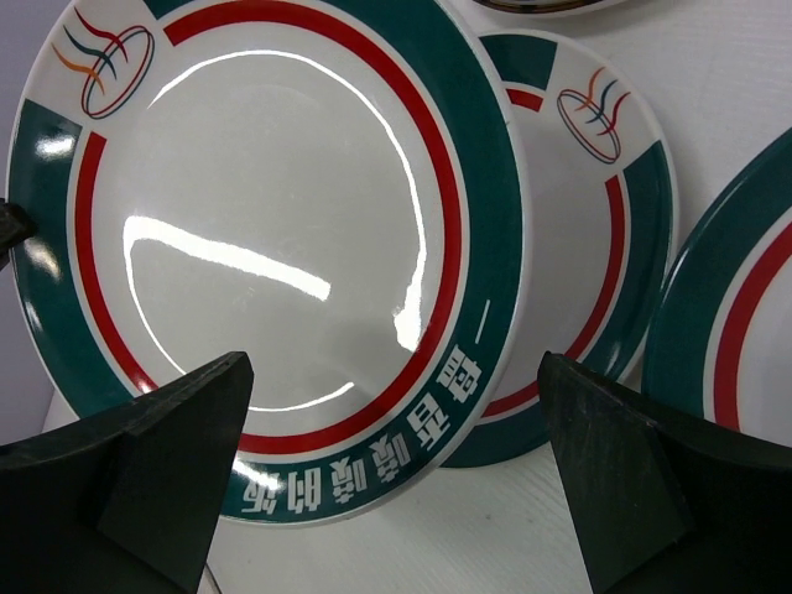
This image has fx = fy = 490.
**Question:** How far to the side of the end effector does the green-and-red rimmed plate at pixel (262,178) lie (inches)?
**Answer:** left by 1.8 in

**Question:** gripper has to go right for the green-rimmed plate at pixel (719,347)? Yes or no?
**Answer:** yes

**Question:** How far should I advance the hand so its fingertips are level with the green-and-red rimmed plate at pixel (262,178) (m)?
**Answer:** 0.061 m

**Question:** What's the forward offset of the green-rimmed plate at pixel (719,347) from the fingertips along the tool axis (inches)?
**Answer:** 0.2 in

